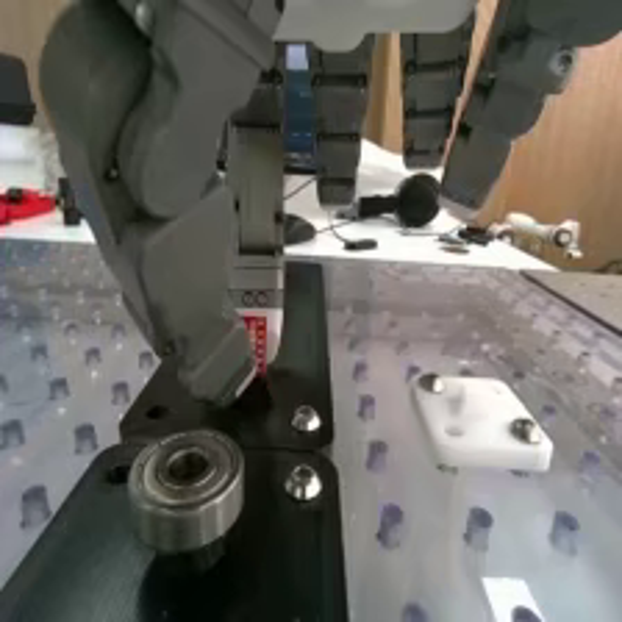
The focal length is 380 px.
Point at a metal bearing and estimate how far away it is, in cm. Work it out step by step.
Location: (184, 487)
Endpoints: (129, 491), (242, 491)
Apparent span = 242 − 129 = 113 px
True span ≈ 2.3 cm
Depth = focal length × true span / apparent span = 380 × 2.3 / 113 = 7.7 cm
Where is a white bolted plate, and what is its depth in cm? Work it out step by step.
Location: (478, 420)
Endpoints: (424, 419), (541, 426)
Apparent span = √((541 − 424)² + (426 − 419)²) = 117 px
True span ≈ 3.8 cm
Depth = focal length × true span / apparent span = 380 × 3.8 / 117 = 12.3 cm
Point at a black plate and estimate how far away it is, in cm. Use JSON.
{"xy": [298, 556], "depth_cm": 8.5}
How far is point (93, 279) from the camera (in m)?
0.270
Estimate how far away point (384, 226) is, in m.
0.923
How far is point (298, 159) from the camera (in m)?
0.946
